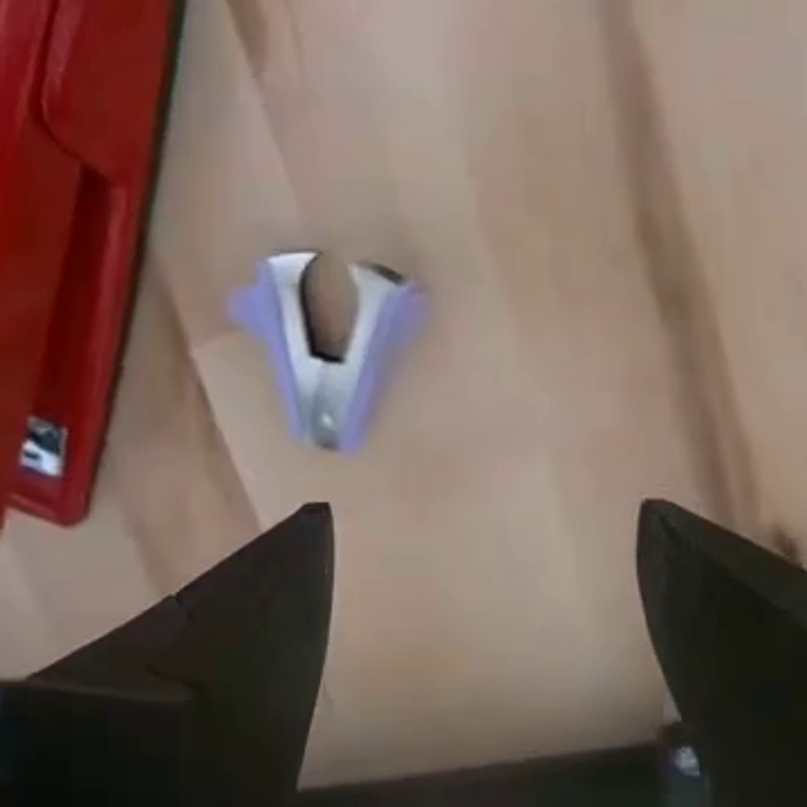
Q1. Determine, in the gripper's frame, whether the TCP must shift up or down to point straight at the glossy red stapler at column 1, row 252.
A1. Go up.

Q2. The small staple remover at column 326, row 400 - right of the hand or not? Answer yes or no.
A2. no

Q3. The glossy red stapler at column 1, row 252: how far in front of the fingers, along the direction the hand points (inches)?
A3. That'd be 2.5 in.

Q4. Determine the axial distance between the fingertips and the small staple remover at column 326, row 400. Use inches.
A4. About 3.7 in along the axis.

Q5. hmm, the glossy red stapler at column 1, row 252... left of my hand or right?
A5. Hmm, left.

